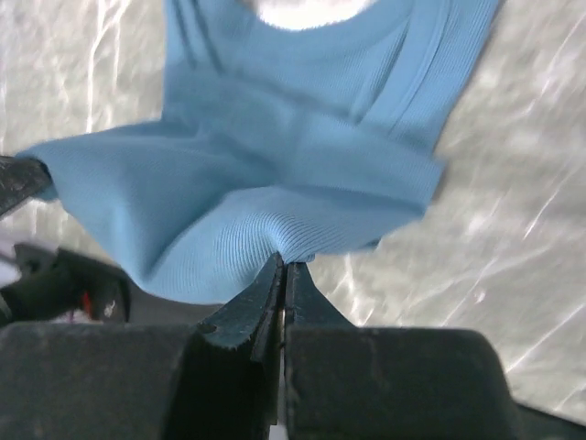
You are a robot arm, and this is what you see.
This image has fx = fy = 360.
- How much further away from here is the surface at (231, 146) than the surface at (329, 27)?
- Roughly 37 mm.
- In this image, which is closer: the surface at (340, 99) or the surface at (334, 278)?
- The surface at (340, 99).
- Could you estimate how far the surface at (441, 214) is from the camera?
- Roughly 229 mm.
- What's the depth of the surface at (265, 118) in this frame?
- Roughly 251 mm.
- What's the depth to the surface at (304, 104)?
- Roughly 238 mm.
- Checking: how far is the surface at (231, 146) from the surface at (441, 214)?
- Roughly 151 mm.
